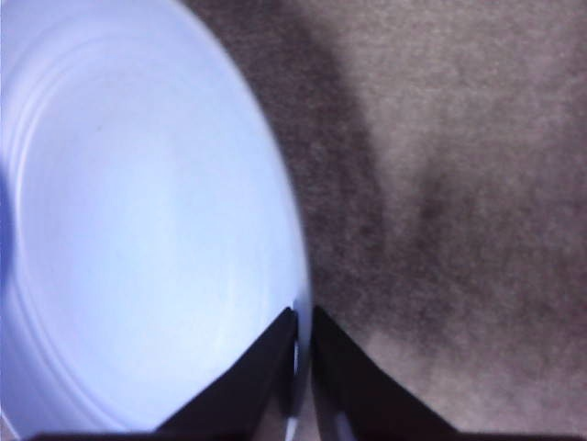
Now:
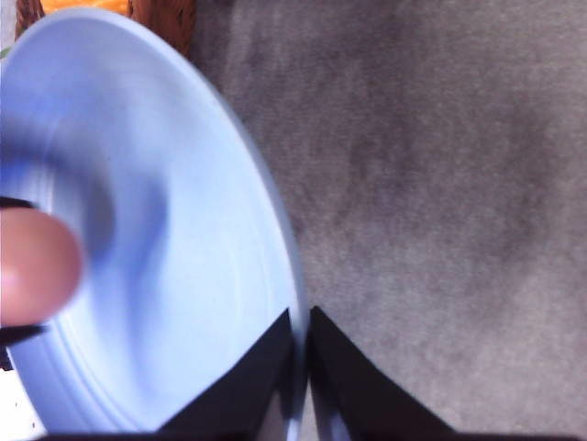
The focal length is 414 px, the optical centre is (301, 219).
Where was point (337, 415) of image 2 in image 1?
on the gripper
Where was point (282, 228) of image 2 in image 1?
moved
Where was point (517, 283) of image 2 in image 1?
hidden
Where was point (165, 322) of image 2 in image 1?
out of view
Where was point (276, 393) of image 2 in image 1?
on the gripper
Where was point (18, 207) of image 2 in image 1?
out of view
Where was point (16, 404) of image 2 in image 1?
out of view
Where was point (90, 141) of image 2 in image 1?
out of view
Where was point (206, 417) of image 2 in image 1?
on the gripper
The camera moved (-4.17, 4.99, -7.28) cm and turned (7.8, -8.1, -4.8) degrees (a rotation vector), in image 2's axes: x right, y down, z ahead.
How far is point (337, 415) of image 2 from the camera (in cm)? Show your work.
In image 1: it moves with the camera, so can't triangulate
Estimated depth ≈ 7.4 cm
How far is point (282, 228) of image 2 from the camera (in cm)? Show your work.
In image 1: it moved, so can't triangulate
Estimated depth ≈ 10.0 cm
